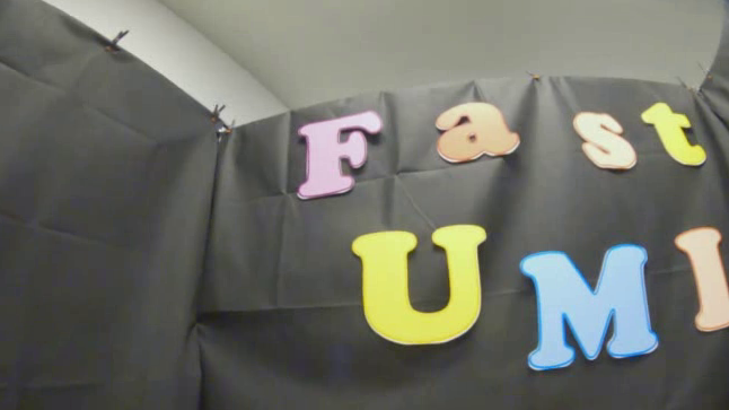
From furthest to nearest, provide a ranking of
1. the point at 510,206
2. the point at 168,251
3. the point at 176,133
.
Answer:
the point at 176,133
the point at 168,251
the point at 510,206

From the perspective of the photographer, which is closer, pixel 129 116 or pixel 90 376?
pixel 90 376

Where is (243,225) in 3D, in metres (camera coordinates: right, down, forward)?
(-0.420, 0.071, 1.203)

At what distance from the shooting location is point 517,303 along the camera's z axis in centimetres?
80.3

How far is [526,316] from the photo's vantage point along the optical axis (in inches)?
30.68

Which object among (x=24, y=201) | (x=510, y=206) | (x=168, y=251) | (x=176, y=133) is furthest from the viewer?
(x=176, y=133)

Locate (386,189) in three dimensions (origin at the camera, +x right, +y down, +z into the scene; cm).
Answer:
(6.7, -5.6, 109.9)

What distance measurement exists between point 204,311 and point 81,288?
459 millimetres

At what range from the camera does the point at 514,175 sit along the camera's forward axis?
972 mm

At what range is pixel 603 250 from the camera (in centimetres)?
78.0

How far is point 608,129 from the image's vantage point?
0.930m

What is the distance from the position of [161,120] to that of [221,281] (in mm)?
709

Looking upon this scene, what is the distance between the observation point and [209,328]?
3.355ft

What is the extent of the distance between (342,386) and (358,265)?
1.242 ft

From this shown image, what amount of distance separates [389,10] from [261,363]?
2.580 metres

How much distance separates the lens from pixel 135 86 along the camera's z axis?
3.340 ft

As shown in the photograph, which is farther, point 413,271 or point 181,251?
point 181,251

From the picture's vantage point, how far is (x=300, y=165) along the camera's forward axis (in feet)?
4.168

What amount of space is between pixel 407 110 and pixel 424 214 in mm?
479

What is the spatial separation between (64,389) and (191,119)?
118.1 centimetres

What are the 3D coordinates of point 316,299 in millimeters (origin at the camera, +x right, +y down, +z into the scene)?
(-134, 301, 971)

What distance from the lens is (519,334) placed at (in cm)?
76.3
